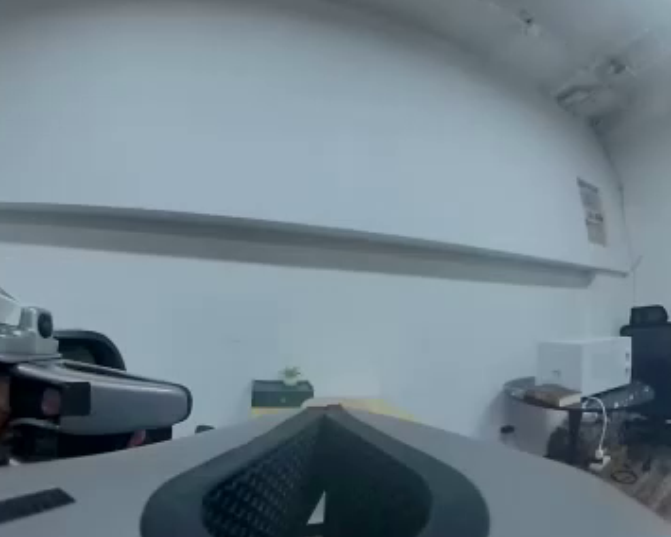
Q: Estimate how far from the lens the spot at (361, 80) is. I need it in meters.
A: 1.38 m
Q: Measured from the camera, is the spot at (322, 229) farther than the spot at (596, 152)? Reply YES or NO.
A: NO
Q: What's the spatial distance between the spot at (361, 80) and the spot at (322, 229) in meters?
A: 0.89 m
Q: How far from the camera would you say the spot at (507, 55) is in meters?
A: 1.74 m
